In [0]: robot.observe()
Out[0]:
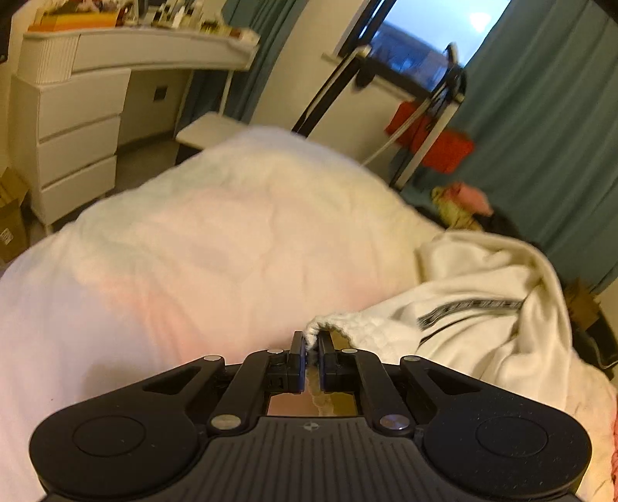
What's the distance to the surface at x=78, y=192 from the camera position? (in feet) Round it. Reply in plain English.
Looking through the camera, the surface at x=78, y=192 is about 3 feet away.
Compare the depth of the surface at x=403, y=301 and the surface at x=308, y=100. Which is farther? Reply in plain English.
Of the two, the surface at x=403, y=301 and the surface at x=308, y=100, the farther is the surface at x=308, y=100.
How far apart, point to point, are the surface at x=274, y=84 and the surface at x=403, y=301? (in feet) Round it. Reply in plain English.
The distance from the surface at x=274, y=84 to the surface at x=403, y=301 is 6 feet.
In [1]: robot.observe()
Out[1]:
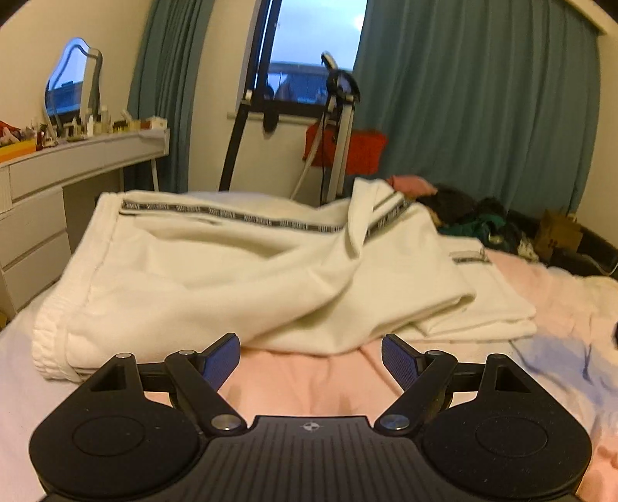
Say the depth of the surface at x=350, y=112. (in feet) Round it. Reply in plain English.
The distance from the camera to the surface at x=350, y=112 is 3 feet.
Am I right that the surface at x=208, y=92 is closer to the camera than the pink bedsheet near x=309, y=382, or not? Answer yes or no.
no
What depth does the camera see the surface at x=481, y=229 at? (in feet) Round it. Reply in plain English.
In camera coordinates, the surface at x=481, y=229 has a depth of 4 feet.
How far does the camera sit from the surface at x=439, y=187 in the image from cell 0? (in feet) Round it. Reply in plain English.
Measured from the camera, the surface at x=439, y=187 in the image from cell 0 is 4 feet away.
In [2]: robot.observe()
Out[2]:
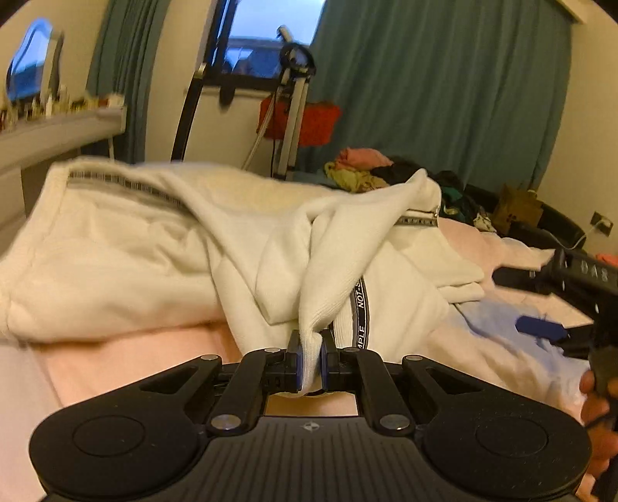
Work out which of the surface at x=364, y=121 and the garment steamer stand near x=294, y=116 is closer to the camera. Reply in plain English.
Between the surface at x=364, y=121 and the garment steamer stand near x=294, y=116, the lens is nearest to the garment steamer stand near x=294, y=116.
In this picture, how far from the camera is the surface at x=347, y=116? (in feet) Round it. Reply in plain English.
The distance between the camera and the surface at x=347, y=116 comes out to 5 feet.
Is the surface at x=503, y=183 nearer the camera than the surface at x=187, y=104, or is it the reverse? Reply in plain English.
Measured from the camera, the closer of the surface at x=503, y=183 and the surface at x=187, y=104 is the surface at x=187, y=104.
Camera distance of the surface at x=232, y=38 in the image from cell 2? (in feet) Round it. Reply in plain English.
The distance from the camera to the surface at x=232, y=38 in the image from cell 2 is 4 feet.
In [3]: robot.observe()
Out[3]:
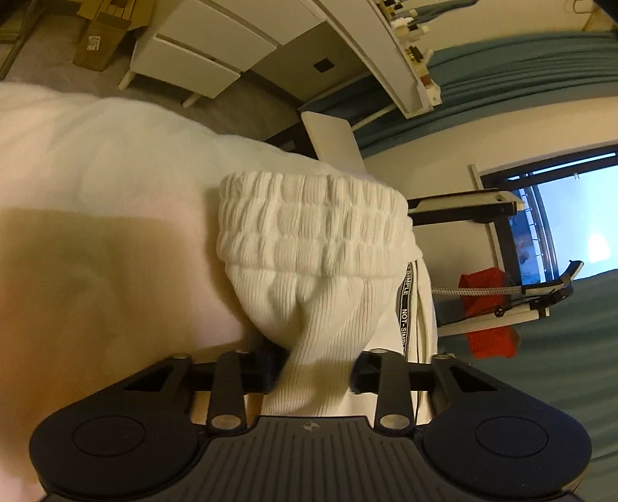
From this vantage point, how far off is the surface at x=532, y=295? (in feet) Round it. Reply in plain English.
The distance between the lens and the surface at x=532, y=295 is 3 feet.
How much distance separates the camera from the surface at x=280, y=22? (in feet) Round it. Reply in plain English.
The surface at x=280, y=22 sits 2 feet from the camera.
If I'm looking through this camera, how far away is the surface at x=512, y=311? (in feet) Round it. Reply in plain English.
The range from the camera to the surface at x=512, y=311 is 3 feet.
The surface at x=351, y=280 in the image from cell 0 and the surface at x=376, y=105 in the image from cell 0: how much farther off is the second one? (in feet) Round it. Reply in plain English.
The range offset of the surface at x=376, y=105 in the image from cell 0 beyond the surface at x=351, y=280 in the image from cell 0 is 4 feet.
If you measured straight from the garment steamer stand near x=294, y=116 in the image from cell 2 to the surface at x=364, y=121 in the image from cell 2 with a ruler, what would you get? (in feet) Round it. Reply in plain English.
The 3D distance between the garment steamer stand near x=294, y=116 in the image from cell 2 and the surface at x=364, y=121 in the image from cell 2 comes to 2 feet.
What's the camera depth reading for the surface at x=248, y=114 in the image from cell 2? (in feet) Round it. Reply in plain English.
By my estimate, the surface at x=248, y=114 in the image from cell 2 is 5 feet from the camera.
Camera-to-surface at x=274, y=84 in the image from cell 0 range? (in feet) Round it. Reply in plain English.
The depth of the surface at x=274, y=84 in the image from cell 0 is 5 feet.
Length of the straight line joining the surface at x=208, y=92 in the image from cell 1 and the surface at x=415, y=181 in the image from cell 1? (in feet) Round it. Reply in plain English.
The vector from the surface at x=208, y=92 in the image from cell 1 to the surface at x=415, y=181 in the image from cell 1 has a length of 5 feet.
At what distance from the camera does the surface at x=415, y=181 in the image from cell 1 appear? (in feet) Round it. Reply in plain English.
The surface at x=415, y=181 in the image from cell 1 lies at roughly 4 feet from the camera.
